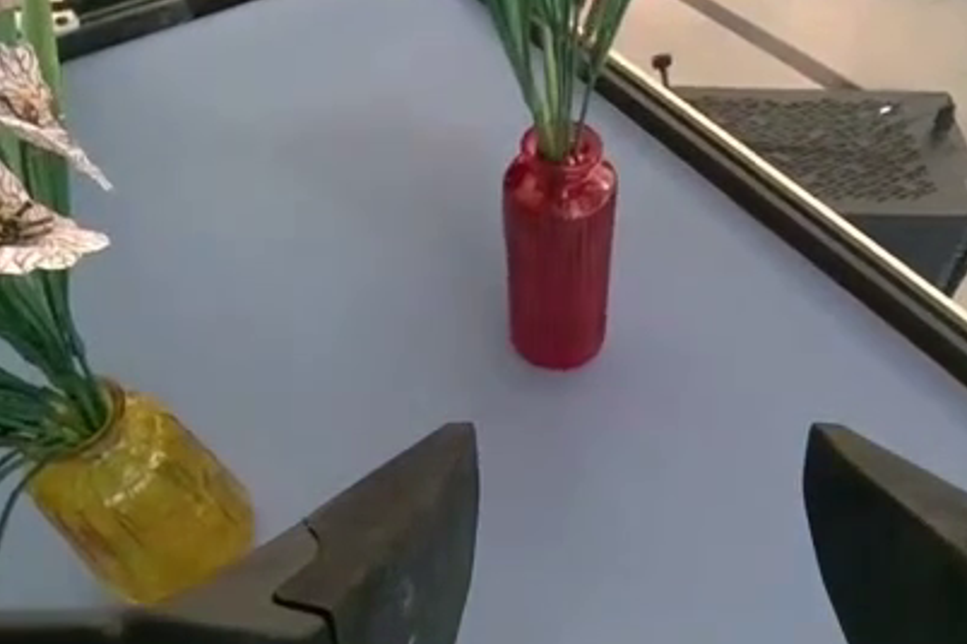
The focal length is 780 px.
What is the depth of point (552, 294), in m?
0.376
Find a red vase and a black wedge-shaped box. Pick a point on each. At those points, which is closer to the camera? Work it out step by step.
Red vase: pixel (561, 253), depth ≈ 35.4 cm
Black wedge-shaped box: pixel (850, 145), depth ≈ 98.9 cm
Compare the depths: 35.4 < 98.9
Closer: red vase
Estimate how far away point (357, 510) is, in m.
0.077
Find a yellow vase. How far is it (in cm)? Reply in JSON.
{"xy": [143, 491], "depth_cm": 29.6}
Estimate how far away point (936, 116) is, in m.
1.026
